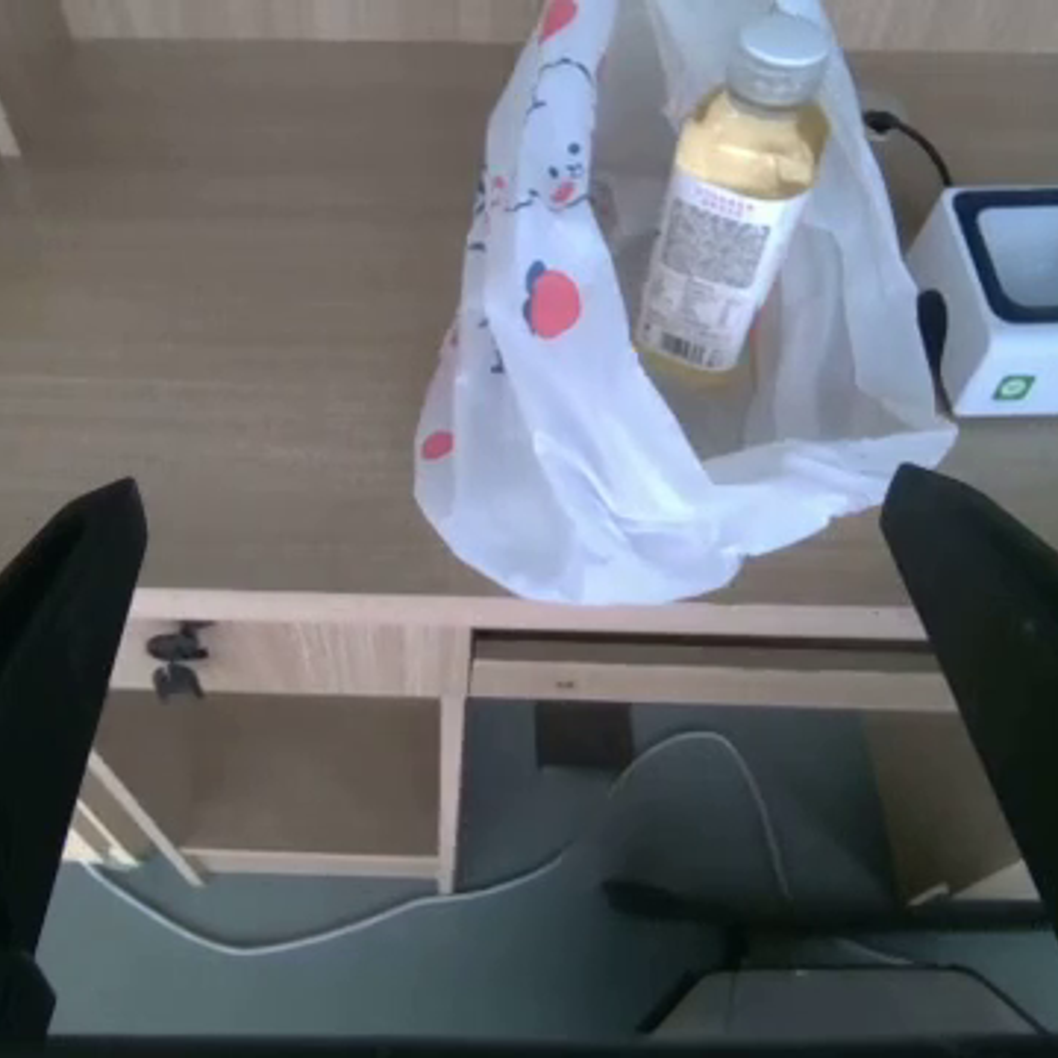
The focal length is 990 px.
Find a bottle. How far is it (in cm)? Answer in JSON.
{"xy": [756, 130], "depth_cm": 41.7}
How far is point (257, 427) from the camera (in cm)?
51.5
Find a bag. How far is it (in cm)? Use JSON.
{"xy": [574, 498], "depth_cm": 39.5}
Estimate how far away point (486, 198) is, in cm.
43.3
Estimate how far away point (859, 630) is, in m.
0.47
